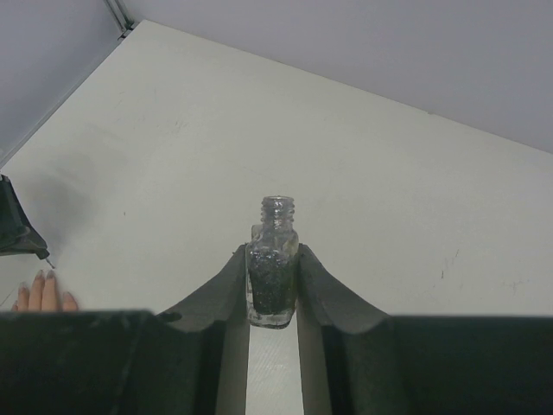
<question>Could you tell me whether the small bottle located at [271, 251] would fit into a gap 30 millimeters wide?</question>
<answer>yes</answer>
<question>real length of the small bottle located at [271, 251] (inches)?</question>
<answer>Approximately 1.8 inches.</answer>
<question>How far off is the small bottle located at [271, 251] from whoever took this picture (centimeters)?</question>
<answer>11.5 centimeters or so.</answer>
